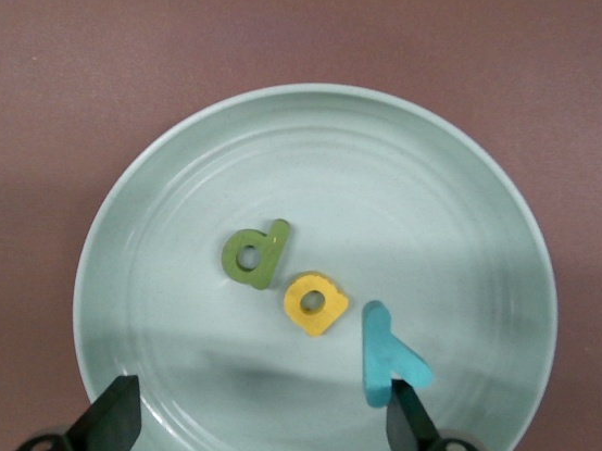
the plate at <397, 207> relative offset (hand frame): 6 centimeters right, then 7 centimeters up, then 3 centimeters forward
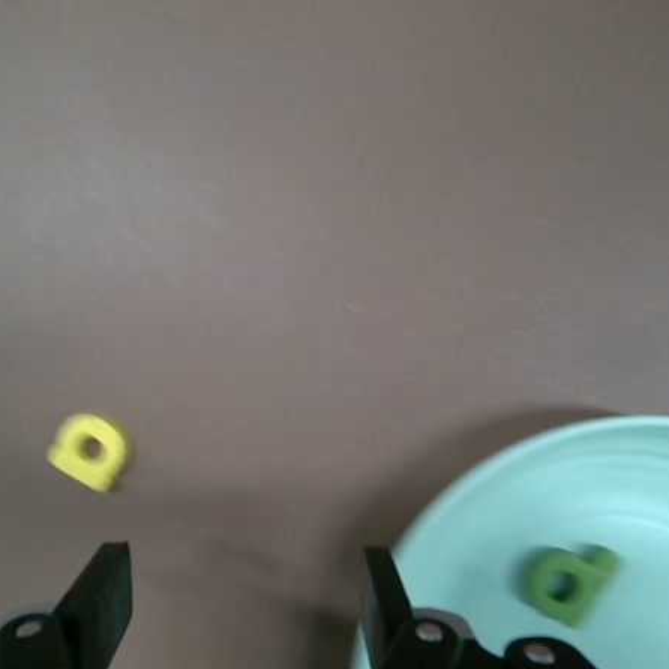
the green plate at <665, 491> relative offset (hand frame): 15 centimeters right, then 1 centimeter up, then 5 centimeters forward
